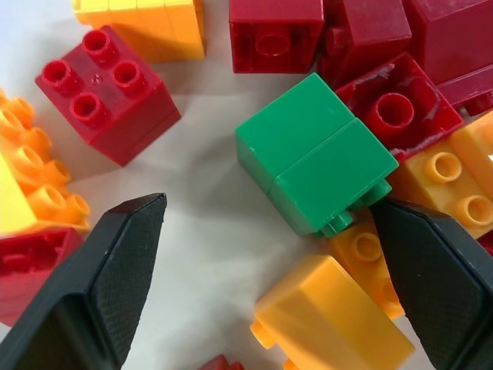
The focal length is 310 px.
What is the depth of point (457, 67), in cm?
9.6
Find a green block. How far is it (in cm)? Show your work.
Location: (288, 129)
Endpoints: (267, 105), (308, 152)
Size in pixels = √((308 - 267)² + (152 - 105)²) = 62 px
True size ≈ 1.9 cm
Depth = focal length · true size / size in pixels = 310 · 1.9 / 62 = 9.5 cm
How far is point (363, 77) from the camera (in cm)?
9.6
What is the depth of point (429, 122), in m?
0.09
